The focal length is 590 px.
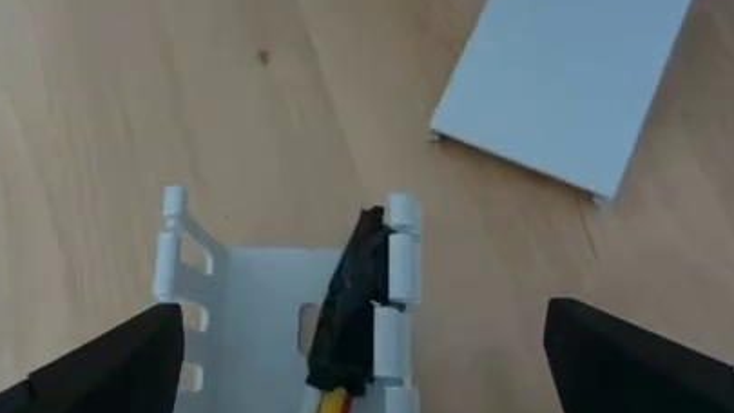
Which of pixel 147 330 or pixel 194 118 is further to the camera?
pixel 194 118

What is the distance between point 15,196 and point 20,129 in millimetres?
23

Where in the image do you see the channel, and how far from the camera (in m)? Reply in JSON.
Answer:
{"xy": [267, 348], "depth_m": 0.152}

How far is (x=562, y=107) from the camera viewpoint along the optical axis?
0.165 meters

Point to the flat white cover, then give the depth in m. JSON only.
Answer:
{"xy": [577, 31], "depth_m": 0.173}

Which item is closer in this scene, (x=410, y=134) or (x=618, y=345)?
(x=618, y=345)

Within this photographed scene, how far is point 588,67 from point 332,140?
0.240 ft

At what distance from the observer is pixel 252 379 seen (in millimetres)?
149

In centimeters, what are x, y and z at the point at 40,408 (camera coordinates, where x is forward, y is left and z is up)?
(6.1, 3.7, -2.3)

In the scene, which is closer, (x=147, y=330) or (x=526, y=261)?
(x=147, y=330)

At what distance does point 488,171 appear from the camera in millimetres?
166

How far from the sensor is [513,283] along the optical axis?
0.156 metres

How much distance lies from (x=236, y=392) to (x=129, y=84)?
0.101 metres

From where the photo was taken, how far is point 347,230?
162 millimetres

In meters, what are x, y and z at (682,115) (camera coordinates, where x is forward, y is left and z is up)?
(0.169, -0.085, 0.025)

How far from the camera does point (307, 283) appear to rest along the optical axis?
15.7cm

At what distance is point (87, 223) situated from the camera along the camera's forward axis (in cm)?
16.6

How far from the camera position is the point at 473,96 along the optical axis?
0.167 metres

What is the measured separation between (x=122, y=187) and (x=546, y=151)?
0.121 metres
